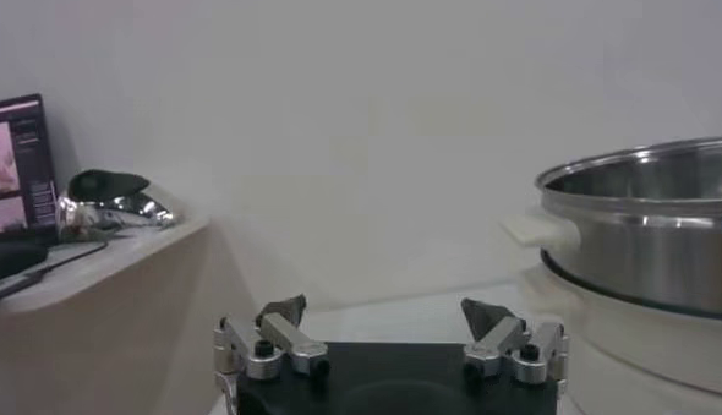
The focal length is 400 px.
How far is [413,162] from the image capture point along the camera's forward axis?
68.3cm

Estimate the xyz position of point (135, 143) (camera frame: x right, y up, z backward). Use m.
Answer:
(-0.407, 0.115, -0.730)

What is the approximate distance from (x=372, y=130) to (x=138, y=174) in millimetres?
435

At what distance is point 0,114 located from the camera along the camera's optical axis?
719mm

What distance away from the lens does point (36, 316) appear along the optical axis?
2.690 ft

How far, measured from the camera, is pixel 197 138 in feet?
2.351

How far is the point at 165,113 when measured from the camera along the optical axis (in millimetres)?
715

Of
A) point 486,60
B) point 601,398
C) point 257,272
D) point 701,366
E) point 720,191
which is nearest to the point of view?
point 701,366

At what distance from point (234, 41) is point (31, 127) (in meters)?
0.394

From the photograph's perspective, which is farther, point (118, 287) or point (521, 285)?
point (118, 287)

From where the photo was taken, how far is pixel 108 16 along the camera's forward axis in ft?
2.281

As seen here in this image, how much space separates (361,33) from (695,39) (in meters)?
0.508

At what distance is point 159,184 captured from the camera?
0.739 metres

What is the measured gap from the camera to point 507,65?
637mm

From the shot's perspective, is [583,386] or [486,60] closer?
[583,386]

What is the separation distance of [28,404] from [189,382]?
0.363 meters

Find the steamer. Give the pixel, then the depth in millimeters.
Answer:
(662, 224), 248 millimeters

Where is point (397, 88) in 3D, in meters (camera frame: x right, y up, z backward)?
(0.060, 0.196, -0.664)
